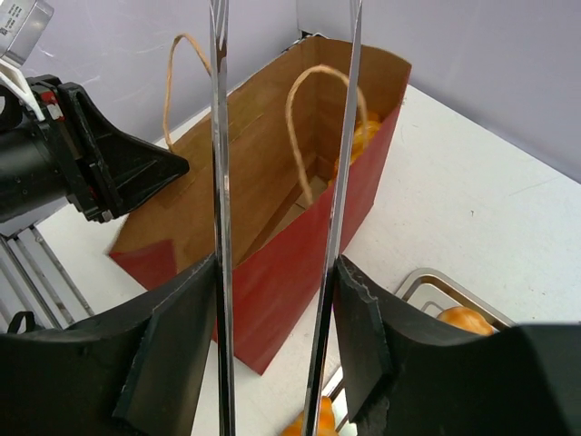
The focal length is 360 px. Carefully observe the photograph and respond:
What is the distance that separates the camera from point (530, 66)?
1.762 feet

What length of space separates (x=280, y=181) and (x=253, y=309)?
0.793ft

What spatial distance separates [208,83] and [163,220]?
1.671 ft

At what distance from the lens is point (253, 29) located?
747 mm

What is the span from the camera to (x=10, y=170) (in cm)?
22.2

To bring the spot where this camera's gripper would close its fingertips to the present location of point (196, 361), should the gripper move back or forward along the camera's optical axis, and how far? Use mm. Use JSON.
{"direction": "back", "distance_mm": 38}

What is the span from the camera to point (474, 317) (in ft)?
1.47

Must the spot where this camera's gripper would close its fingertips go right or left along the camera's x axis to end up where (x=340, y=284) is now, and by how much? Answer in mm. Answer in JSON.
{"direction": "right", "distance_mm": 23}

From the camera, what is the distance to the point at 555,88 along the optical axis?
53.3 centimetres

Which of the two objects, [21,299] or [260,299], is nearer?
[260,299]

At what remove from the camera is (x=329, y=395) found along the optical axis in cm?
43.1

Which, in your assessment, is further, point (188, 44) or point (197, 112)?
point (197, 112)

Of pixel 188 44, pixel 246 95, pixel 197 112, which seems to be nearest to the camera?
pixel 246 95

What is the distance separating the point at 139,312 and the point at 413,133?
65.5cm

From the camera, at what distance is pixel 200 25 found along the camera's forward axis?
2.127 ft

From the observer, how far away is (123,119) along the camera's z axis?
65.2 cm

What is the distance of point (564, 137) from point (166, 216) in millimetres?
621

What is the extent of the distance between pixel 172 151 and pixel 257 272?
13.7 cm

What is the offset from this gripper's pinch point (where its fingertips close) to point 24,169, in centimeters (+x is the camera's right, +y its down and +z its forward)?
(-16.5, -5.1, 7.7)

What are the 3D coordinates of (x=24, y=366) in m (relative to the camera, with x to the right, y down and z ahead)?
(-0.034, 0.018, 0.044)

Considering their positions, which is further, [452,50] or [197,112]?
[197,112]

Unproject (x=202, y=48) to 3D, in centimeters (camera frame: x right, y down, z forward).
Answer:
(-17.0, -33.8, 68.3)

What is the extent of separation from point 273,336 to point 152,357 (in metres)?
0.36

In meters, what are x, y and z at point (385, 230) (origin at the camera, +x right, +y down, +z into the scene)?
(0.150, 0.011, 0.566)

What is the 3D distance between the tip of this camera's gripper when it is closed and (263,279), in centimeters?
15.4

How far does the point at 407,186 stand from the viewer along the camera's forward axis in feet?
1.98

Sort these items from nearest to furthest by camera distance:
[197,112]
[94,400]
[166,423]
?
1. [94,400]
2. [166,423]
3. [197,112]
